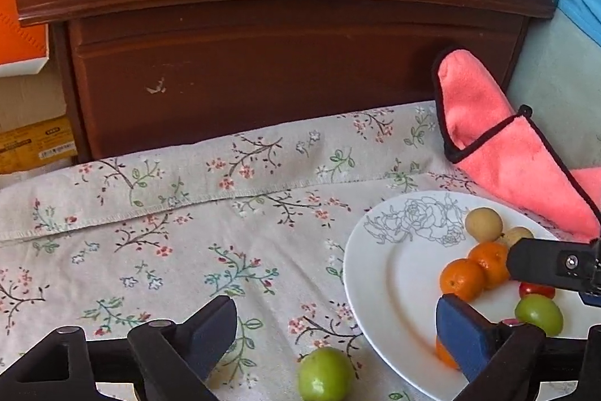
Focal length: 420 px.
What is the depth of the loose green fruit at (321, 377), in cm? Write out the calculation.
True span ≈ 2.9 cm
Endpoints: (297, 377), (354, 377)
Span in the image = 354 - 297 = 57 px
Distance from the camera = focal length · true span / span in the image = 420 · 2.9 / 57 = 21.4 cm
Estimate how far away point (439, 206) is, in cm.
33.8
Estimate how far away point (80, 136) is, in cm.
28.9
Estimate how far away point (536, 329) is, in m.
0.098
